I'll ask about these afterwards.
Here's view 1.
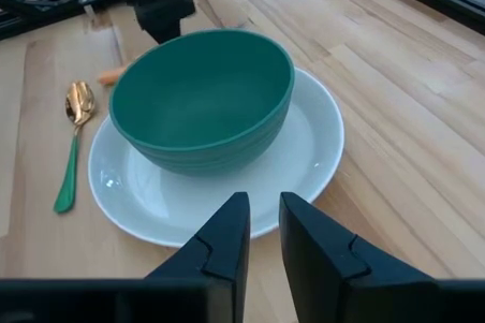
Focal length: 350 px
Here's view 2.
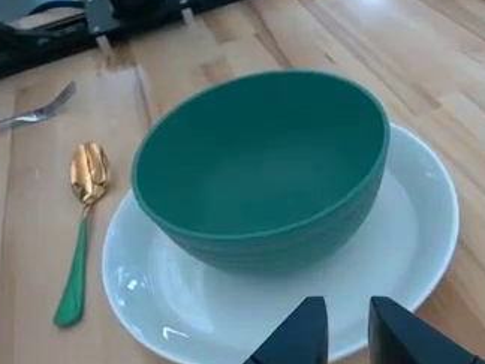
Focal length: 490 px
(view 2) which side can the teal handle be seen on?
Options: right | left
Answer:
left
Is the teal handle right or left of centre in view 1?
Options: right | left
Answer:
left
